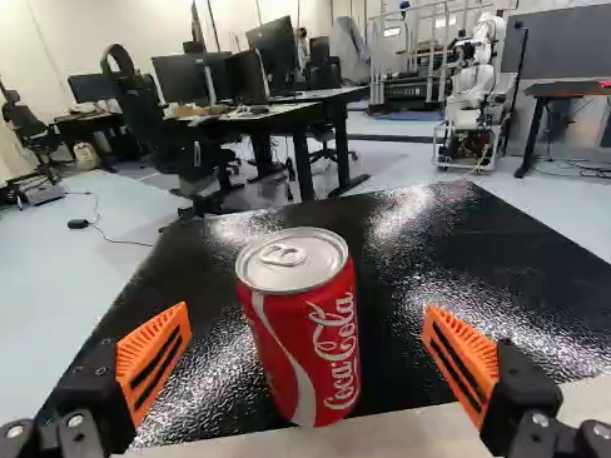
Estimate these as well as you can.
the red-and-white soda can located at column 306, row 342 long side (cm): 11.3
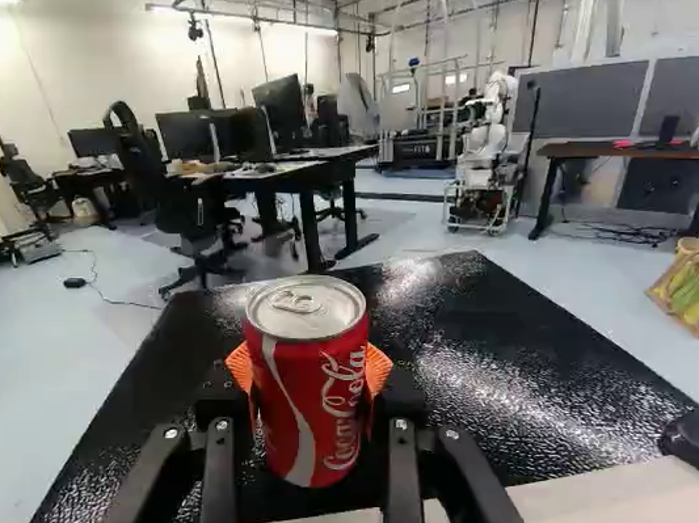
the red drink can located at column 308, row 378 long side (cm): 11.4
